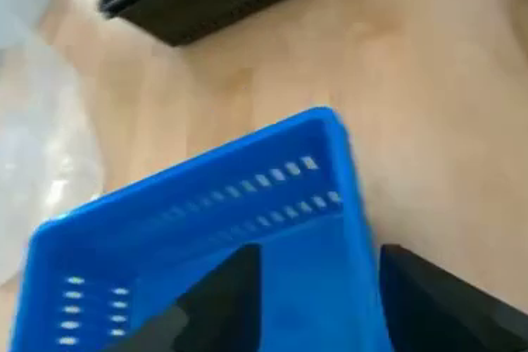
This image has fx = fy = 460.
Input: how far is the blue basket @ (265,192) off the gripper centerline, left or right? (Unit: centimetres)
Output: Left 1.7 cm
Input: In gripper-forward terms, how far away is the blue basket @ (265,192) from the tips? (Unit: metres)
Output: Approximately 0.088 m
